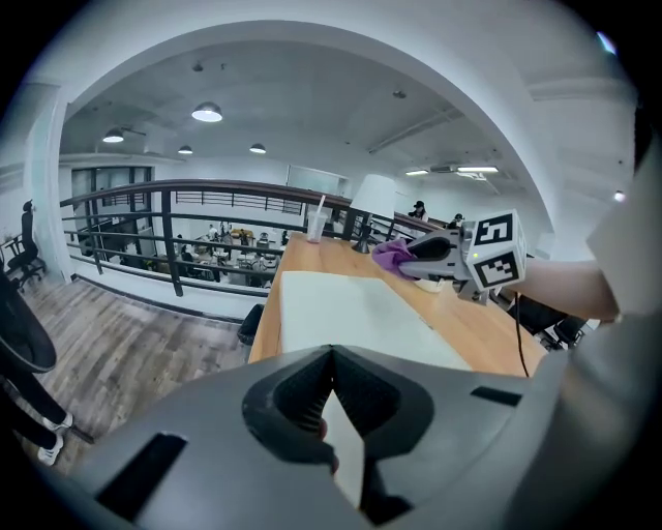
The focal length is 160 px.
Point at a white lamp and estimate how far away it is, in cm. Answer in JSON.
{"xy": [375, 198], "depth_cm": 64.7}
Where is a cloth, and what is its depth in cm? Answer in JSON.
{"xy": [389, 255], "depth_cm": 27.5}
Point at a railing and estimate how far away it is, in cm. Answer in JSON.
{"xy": [249, 194], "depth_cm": 81.8}
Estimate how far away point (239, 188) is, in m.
0.778
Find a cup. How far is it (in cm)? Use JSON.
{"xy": [316, 222], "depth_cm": 69.6}
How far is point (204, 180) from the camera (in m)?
0.729
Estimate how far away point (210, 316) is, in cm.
101.8
